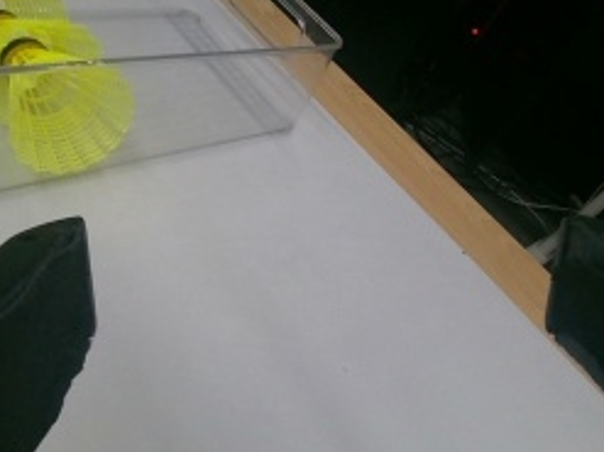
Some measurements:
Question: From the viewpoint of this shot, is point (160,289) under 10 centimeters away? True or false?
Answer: False

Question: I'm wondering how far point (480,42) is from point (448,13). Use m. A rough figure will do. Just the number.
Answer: 0.38

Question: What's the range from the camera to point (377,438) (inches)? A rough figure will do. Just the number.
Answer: 10

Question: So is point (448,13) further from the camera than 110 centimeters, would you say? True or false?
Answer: True

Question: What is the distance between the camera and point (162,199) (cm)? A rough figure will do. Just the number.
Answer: 30

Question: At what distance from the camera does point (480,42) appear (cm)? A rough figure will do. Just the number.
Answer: 181

